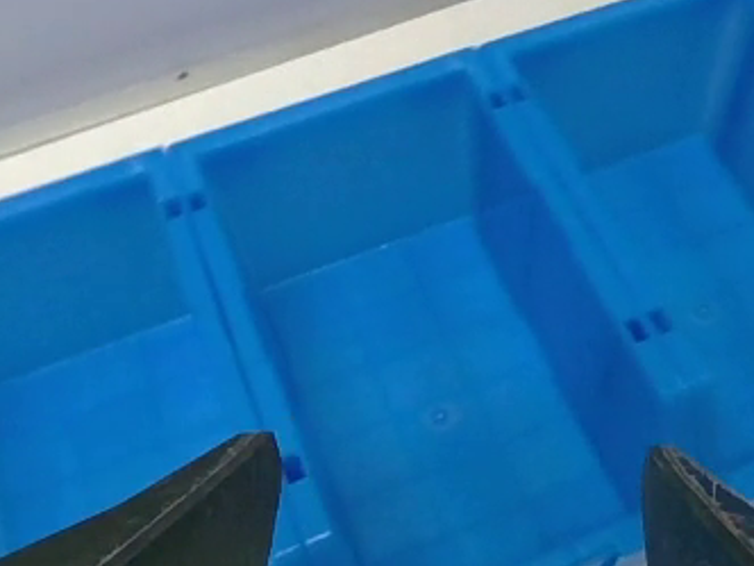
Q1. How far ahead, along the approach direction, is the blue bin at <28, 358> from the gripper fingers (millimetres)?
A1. About 205 millimetres

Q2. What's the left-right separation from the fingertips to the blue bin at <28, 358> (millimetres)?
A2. Left: 234 millimetres

